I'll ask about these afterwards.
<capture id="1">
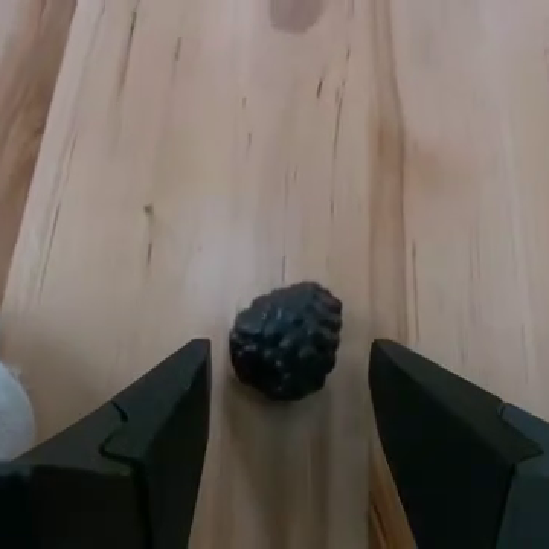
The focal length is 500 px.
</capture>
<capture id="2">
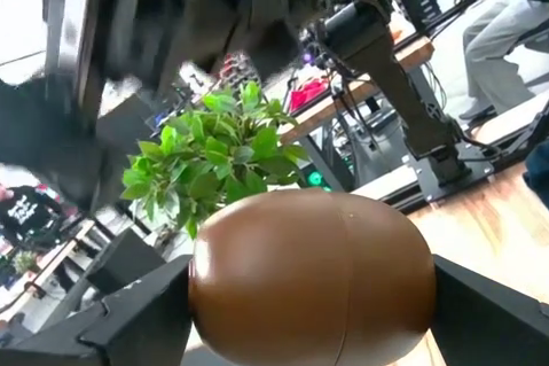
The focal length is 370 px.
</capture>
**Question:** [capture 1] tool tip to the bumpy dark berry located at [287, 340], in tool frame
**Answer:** left: 0.3 cm, then up: 0.8 cm, then back: 0.3 cm

